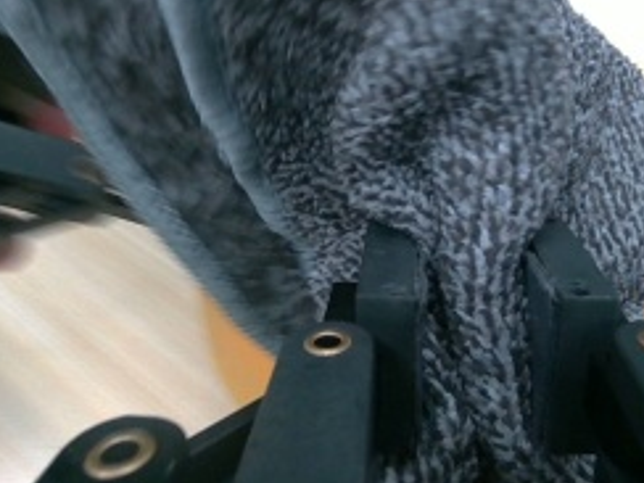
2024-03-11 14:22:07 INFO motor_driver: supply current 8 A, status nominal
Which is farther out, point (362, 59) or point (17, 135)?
point (17, 135)
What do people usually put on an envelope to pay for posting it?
A postage stamp
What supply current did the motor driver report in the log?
8 A
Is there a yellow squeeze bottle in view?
No, there is no yellow squeeze bottle in view.
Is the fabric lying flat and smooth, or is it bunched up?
The fabric is bunched up and hanging in folds.
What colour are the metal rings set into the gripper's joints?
Brass or bronze
